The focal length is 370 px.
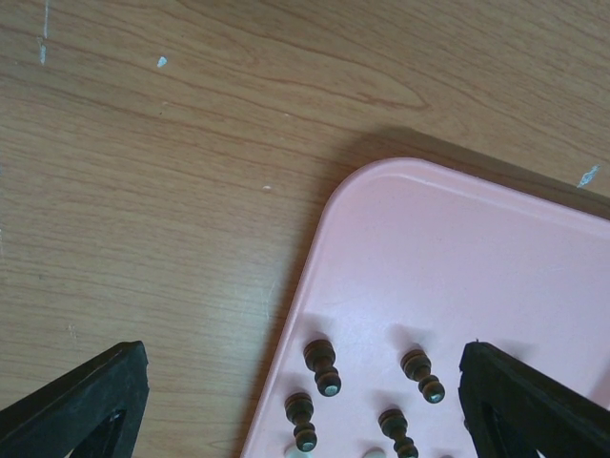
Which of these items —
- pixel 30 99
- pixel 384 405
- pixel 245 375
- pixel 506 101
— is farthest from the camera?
pixel 384 405

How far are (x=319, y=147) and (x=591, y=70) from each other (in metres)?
0.130

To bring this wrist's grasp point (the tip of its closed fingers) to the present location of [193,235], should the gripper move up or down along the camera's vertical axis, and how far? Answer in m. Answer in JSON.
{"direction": "up", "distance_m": 0.032}

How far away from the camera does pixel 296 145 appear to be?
15.8cm

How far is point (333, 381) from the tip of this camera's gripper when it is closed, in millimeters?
84

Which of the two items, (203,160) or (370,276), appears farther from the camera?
(370,276)

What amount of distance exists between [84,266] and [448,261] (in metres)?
0.171

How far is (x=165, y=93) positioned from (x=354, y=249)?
0.105 m

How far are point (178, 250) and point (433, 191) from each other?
4.67 inches

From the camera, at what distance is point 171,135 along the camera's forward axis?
0.486 feet

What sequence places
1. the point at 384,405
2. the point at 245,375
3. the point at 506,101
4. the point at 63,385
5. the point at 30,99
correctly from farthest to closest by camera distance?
the point at 384,405
the point at 245,375
the point at 506,101
the point at 30,99
the point at 63,385

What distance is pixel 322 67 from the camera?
0.149 meters

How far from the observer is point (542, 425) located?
0.064 m

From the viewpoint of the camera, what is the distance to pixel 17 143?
139mm

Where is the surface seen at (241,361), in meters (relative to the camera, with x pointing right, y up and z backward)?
(-0.031, -0.067, -0.191)

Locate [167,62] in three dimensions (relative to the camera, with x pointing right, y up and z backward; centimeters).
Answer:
(-5.0, 6.3, -13.9)

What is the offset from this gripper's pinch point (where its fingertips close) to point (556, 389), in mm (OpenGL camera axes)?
(45, 6, 29)

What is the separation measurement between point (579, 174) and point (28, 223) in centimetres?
25.6

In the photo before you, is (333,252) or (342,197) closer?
(342,197)

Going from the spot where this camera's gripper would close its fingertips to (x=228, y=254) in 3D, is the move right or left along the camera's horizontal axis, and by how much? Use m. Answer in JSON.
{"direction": "left", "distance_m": 0.034}

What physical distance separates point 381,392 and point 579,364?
0.427ft

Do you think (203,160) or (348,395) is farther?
(348,395)

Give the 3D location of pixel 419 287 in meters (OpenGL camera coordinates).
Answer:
(0.061, -0.029, -0.190)

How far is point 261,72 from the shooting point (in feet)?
0.478

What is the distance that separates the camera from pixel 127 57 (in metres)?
0.136

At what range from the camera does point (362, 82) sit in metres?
0.153

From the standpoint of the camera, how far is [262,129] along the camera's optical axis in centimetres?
15.3
